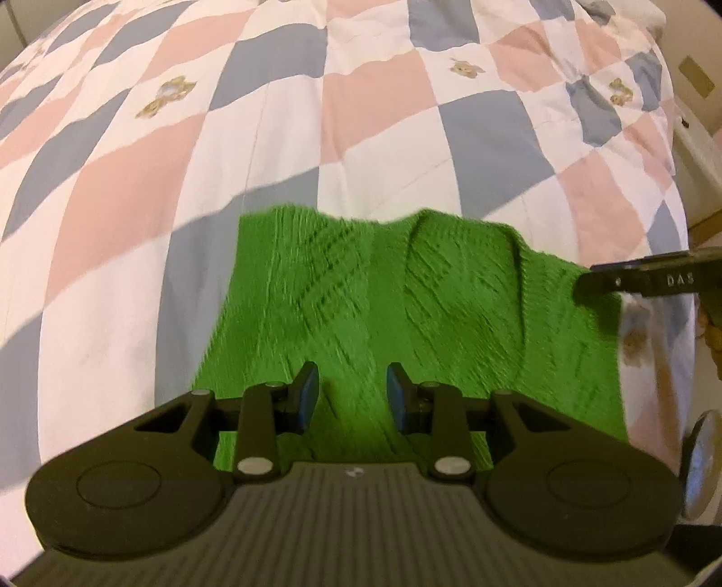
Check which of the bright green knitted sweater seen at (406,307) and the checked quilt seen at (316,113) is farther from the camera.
checked quilt
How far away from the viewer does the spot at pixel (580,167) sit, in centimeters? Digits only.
30.2
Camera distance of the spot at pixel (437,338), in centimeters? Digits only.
21.1
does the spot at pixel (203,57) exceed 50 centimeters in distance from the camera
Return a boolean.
false
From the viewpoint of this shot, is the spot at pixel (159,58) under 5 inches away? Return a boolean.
false
